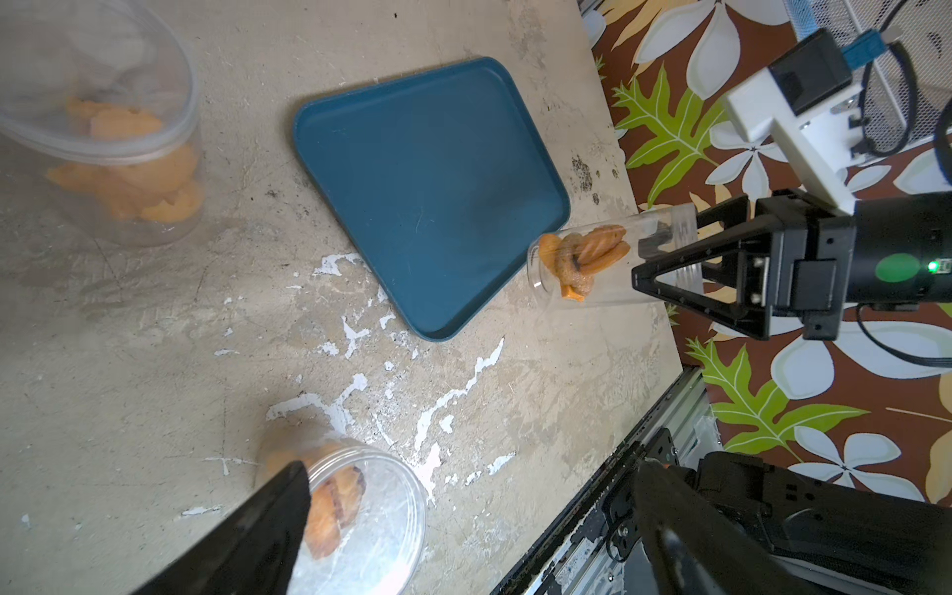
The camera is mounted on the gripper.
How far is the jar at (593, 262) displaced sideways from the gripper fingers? 9.3 cm right
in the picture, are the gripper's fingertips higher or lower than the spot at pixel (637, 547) higher
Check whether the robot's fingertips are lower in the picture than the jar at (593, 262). yes
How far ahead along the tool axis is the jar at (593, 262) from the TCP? 17.8 cm
